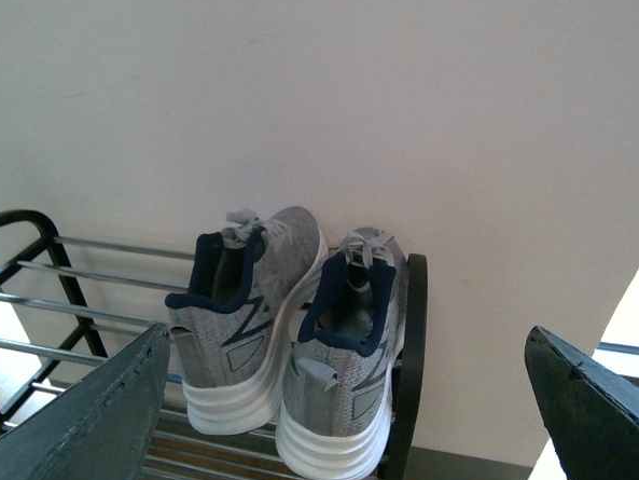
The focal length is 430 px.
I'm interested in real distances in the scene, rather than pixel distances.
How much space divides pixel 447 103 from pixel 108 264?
529 millimetres

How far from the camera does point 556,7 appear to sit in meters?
0.39

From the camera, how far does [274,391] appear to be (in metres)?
0.33

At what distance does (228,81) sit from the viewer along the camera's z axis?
18.57 inches

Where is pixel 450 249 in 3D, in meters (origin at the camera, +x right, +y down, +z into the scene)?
(0.160, 0.012, 0.526)

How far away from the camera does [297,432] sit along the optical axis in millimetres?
306

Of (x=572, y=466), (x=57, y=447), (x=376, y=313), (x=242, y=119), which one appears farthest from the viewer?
(x=242, y=119)

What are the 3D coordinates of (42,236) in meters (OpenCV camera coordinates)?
(-0.380, -0.004, 0.578)

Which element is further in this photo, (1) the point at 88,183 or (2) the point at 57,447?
(1) the point at 88,183

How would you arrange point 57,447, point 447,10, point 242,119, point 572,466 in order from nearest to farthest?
point 57,447
point 572,466
point 447,10
point 242,119

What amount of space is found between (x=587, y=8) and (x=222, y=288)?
39.8 cm

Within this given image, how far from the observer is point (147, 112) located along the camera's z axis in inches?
20.07

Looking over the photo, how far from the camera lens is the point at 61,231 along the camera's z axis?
0.63 m

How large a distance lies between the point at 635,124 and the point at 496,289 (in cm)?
23.2

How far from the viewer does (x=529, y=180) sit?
46.9 cm

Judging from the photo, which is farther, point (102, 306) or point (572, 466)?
point (102, 306)

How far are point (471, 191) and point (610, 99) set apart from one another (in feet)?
0.50

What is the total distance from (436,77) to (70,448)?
0.45 m

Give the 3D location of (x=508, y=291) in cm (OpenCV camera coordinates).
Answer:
(23.8, 6.6, 54.4)

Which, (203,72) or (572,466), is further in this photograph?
(203,72)

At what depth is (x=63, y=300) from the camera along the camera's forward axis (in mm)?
699

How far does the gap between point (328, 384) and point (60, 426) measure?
0.22 metres

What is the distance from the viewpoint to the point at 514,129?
44.5 cm
